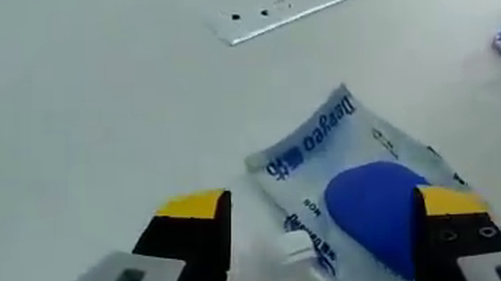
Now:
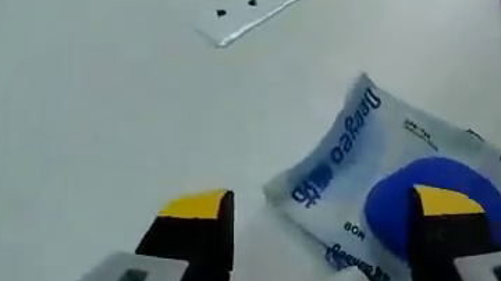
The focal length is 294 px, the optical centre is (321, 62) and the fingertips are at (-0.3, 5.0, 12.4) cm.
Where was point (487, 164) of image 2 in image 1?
[440, 179]
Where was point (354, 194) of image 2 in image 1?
[318, 178]
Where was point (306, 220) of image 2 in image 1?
[275, 191]
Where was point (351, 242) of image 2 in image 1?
[307, 216]
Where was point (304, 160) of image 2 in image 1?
[280, 142]
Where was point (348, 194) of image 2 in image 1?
[313, 177]
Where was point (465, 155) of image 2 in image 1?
[422, 167]
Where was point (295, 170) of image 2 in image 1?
[272, 149]
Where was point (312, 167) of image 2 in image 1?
[286, 149]
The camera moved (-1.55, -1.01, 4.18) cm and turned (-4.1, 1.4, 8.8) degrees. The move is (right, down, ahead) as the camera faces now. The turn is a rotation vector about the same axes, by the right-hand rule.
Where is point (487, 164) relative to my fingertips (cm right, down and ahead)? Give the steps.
Match in image 1: (440, 179)
Lens distortion: too large to triangulate
Depth ≈ 18.1 cm
Right of the camera ≈ 12.2 cm
Down from the camera ≈ 7.5 cm
Offset = (right, down, depth) - fingertips = (12.2, 7.5, 18.1) - (-0.3, 5.0, 12.4) = (12.5, 2.5, 5.7) cm
Would the fingertips close on that exact spot? no
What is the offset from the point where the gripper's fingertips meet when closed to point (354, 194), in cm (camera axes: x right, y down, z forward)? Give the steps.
Match in image 1: (318, 178)
Lens distortion: large, but it has little effect on this depth
With the camera's turn undone = (318, 178) rotated by (4.1, -1.4, -8.8) degrees = (327, 154)
Shift in y = 154 - 194 = -40 px
Pixels from centre = 154 - 62 = 92 px
Depth = (focal length · move down - pixels from centre · move ahead) / shift = (294 · (-1.01) - 92 · 4.18) / (-40) = (-296.94 - 384.56) / (-40) = -681.5 / (-40) = 17.0 cm
Right of the camera ≈ 2.1 cm
Down from the camera ≈ 8.3 cm
Offset = (right, down, depth) - fingertips = (2.1, 8.3, 17.0) - (-0.3, 5.0, 12.4) = (2.4, 3.3, 4.6) cm
Would the fingertips close on that exact spot? no
